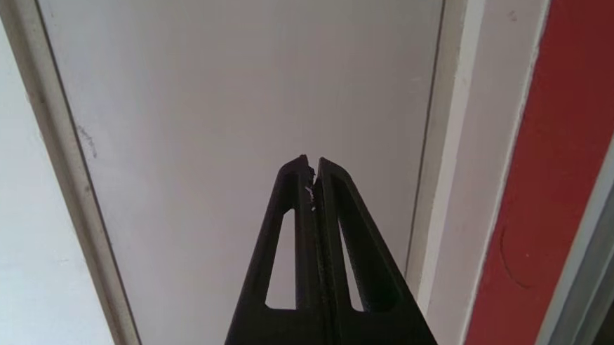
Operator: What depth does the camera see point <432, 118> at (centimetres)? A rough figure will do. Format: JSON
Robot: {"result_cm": 71}
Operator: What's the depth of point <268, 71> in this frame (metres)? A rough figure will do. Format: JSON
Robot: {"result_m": 0.63}
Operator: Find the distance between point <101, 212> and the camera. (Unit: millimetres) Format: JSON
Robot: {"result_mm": 673}
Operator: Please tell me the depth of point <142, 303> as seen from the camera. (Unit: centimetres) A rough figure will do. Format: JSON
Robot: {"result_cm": 77}
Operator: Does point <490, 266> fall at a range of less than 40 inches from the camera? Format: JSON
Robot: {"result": true}
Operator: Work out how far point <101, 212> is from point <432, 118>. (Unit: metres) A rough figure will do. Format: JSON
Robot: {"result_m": 0.52}
